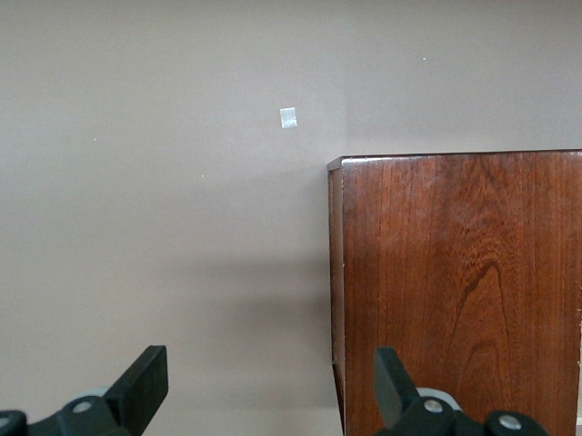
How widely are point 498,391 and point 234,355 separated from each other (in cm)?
40.1

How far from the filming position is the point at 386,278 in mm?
374

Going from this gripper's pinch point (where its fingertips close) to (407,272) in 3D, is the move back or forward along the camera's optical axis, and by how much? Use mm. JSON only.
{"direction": "forward", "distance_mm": 209}

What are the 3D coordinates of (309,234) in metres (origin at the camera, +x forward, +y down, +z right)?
(0.581, 0.021, 0.026)

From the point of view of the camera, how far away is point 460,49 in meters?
0.541

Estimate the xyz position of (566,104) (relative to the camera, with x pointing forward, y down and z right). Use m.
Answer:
(0.548, -0.184, 0.427)

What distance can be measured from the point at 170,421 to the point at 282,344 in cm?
24.9

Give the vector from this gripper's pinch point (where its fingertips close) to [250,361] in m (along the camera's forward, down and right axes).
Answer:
(0.446, 0.181, -0.065)

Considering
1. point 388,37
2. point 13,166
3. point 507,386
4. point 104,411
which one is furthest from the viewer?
point 13,166

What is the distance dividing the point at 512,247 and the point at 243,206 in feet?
1.246

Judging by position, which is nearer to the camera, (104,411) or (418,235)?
(104,411)

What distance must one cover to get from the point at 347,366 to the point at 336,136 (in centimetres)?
34.3

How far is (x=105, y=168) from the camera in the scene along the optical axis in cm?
57.4

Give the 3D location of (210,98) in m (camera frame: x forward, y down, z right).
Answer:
(0.557, -0.196, -0.132)

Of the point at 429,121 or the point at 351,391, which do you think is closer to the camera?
the point at 351,391

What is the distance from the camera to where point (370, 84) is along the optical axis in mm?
550

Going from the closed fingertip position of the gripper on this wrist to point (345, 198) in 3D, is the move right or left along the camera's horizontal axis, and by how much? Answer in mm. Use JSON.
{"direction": "right", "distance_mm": 63}

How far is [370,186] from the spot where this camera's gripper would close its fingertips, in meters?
0.239

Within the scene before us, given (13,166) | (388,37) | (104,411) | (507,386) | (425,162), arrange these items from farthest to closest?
(13,166)
(388,37)
(507,386)
(425,162)
(104,411)

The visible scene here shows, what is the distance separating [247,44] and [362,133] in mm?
227

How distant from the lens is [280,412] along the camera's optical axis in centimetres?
62.0

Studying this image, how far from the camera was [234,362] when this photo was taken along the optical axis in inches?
24.04

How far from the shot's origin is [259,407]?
2.032 feet

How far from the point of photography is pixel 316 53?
546 mm

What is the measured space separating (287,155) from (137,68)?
27.4 cm

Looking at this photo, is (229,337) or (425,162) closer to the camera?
(425,162)

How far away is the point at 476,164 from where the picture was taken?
14.13 inches
